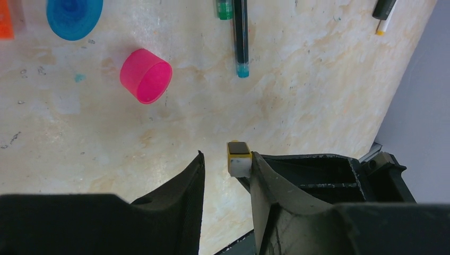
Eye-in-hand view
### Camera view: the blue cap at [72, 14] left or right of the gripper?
left

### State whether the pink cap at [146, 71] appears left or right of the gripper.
left

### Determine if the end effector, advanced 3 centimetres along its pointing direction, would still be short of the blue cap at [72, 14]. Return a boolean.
false

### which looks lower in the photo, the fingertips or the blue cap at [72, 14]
the fingertips

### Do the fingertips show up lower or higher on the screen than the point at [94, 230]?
higher

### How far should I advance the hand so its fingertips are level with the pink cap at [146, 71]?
16 millimetres

